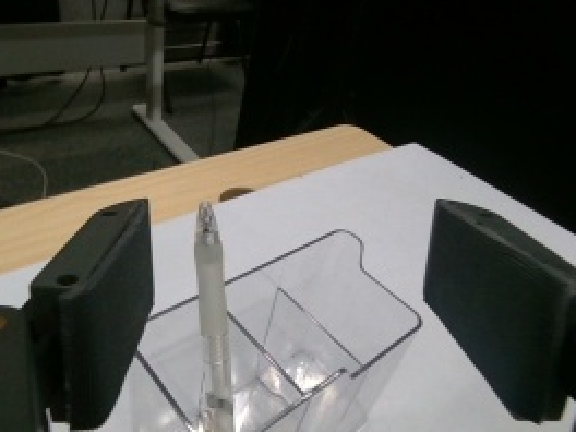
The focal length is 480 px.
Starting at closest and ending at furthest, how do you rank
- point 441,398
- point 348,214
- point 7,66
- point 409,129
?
point 441,398 < point 348,214 < point 409,129 < point 7,66

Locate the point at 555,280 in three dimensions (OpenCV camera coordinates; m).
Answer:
(0.041, 0.010, 0.075)

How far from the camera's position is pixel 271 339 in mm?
244

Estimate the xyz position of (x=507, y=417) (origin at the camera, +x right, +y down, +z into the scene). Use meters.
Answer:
(0.137, 0.126, 0.299)

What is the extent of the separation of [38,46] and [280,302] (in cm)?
153.8

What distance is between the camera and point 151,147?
1720mm

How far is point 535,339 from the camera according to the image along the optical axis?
79 millimetres

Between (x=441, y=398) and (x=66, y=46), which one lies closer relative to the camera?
(x=441, y=398)

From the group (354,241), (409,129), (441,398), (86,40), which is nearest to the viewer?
(354,241)

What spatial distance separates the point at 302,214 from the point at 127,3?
1.986 meters

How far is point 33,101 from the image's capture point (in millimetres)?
1820

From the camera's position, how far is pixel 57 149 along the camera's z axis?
160.2 centimetres

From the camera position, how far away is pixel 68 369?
7.0 centimetres

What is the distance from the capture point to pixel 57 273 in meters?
0.072

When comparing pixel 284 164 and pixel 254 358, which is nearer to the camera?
pixel 254 358

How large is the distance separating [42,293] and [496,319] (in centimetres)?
7.8

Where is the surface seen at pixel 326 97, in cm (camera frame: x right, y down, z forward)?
(10.9, -34.5, 139.9)

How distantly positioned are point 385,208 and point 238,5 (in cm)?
164.5

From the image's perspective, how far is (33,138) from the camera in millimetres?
1622

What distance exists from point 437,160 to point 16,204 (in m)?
1.253

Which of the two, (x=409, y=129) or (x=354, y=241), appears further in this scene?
(x=409, y=129)

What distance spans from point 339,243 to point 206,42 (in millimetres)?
2375

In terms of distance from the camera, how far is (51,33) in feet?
4.729
